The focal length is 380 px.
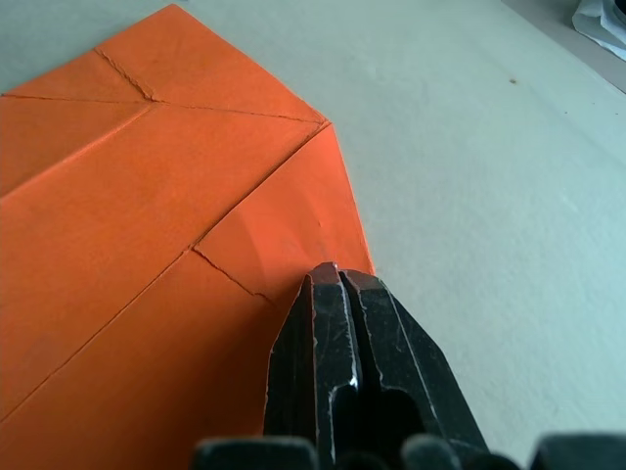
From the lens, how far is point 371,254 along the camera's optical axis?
121 mm

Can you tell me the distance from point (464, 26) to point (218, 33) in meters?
0.132

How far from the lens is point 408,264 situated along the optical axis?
4.70 inches

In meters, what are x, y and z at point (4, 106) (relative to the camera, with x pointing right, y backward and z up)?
(-0.090, -0.110, 0.037)

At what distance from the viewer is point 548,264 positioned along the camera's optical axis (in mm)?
130

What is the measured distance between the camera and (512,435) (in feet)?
0.320

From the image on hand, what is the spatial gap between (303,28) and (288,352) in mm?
153

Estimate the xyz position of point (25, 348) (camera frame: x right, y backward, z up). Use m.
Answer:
(-0.062, -0.081, -0.025)

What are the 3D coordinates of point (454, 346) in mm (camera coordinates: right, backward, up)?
(40, -108, -32)

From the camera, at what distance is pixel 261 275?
0.327 ft

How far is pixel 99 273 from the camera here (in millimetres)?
93

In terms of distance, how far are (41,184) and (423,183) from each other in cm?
11.8

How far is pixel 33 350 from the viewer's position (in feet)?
0.267

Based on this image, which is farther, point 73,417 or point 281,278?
point 281,278

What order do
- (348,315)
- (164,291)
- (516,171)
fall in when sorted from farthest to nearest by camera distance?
(516,171), (164,291), (348,315)

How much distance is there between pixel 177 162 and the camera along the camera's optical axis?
4.36 inches

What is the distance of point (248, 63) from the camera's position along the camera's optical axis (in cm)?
13.8

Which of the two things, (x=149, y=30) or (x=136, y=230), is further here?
(x=149, y=30)

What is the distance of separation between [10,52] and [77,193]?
73mm

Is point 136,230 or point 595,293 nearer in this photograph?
point 136,230

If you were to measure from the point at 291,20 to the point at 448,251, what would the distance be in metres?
0.124

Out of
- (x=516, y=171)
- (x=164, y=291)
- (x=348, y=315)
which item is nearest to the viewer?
(x=348, y=315)

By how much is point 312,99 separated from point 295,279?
80 millimetres
